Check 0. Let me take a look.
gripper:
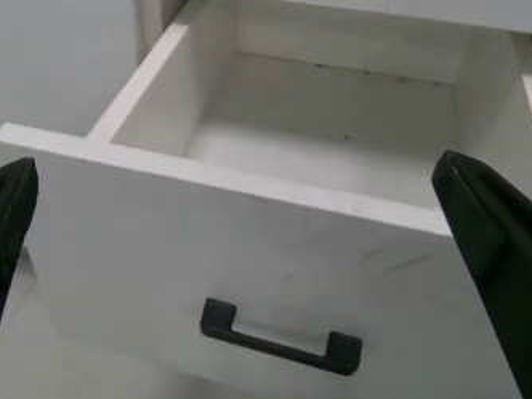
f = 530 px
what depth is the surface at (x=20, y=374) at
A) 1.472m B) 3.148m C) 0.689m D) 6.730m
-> C
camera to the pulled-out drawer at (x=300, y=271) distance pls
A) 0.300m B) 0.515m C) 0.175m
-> A
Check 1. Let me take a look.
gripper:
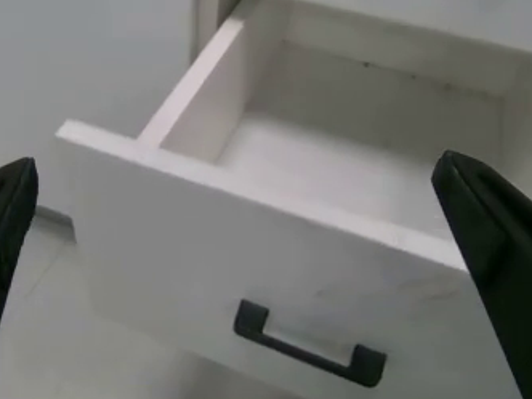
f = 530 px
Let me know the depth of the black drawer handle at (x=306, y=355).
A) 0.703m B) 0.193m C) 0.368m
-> C
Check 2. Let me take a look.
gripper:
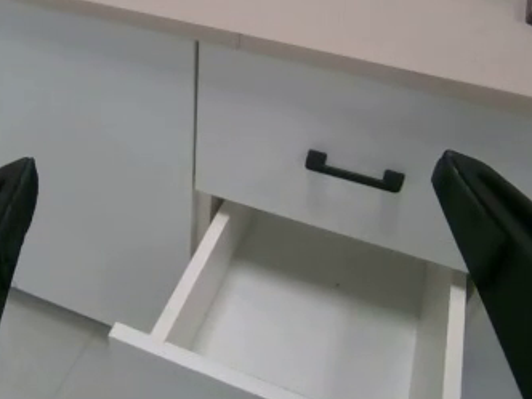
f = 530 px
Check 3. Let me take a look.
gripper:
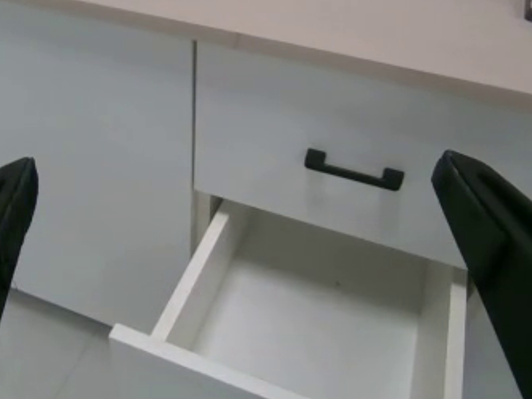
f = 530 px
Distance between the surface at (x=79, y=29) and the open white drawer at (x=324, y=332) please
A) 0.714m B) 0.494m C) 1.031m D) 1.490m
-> B
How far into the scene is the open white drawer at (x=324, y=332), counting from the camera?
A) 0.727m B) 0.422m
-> A
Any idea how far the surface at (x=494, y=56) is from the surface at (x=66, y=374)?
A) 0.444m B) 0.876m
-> B
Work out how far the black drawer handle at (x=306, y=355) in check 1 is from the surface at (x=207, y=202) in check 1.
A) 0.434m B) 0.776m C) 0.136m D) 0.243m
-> C
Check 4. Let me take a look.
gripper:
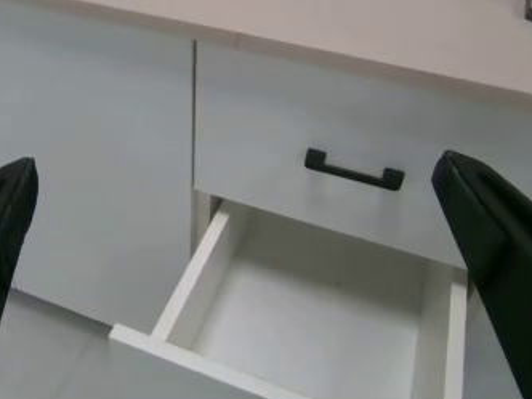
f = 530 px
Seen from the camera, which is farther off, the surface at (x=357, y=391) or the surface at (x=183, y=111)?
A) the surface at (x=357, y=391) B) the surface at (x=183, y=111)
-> A
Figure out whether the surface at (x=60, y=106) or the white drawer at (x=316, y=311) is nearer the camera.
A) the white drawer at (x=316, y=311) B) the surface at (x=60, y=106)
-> B
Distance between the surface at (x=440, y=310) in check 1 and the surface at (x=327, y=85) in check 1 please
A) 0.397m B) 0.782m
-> A
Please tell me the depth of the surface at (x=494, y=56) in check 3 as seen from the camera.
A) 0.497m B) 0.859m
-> A
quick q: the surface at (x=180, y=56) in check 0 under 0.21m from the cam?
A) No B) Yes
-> A
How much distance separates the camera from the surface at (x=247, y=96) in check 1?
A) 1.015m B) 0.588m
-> B
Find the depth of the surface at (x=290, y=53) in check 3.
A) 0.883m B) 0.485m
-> B
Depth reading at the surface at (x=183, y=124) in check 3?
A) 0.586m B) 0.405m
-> A
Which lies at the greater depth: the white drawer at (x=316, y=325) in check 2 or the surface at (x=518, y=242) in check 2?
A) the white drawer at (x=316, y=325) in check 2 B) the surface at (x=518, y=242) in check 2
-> A
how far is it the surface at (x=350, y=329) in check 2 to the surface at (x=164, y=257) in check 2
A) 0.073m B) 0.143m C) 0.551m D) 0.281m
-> D
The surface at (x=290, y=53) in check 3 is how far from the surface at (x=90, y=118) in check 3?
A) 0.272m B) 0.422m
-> A
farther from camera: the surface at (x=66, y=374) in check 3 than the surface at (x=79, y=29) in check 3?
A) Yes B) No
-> A
